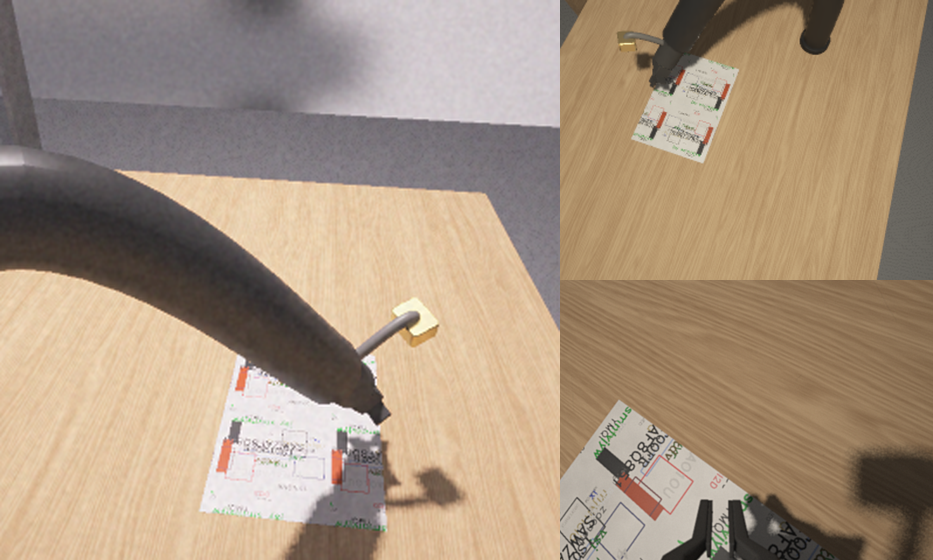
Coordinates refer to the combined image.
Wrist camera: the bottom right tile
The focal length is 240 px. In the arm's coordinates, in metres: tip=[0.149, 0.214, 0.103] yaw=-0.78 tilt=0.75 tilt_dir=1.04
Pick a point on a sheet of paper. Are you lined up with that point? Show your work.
Sheet of paper: pixel (645, 517)
Where the gripper would land, going straight down: (736, 503)
Offset right in the picture ≈ -0.077 m
Offset up in the picture ≈ -0.013 m
Picture right, in the arm's axes = (cos(yaw), sin(yaw)) = (cos(-0.78), sin(-0.78)) = (0.711, -0.703)
Picture up, in the arm's axes = (-sin(yaw), cos(yaw)) = (0.703, 0.711)
Move = offset right * picture right + offset up * picture up = -0.077 * (0.711, -0.703) + (-0.013) * (0.703, 0.711) = (-0.064, 0.045) m
New position = tip + move = (0.149, 0.214) + (-0.064, 0.045) = (0.085, 0.259) m
Distance to move = sqrt((-0.064)^2 + 0.045^2) = 0.078 m
Lined up (within 0.02 m)? 0.078 >= 0.02, so no
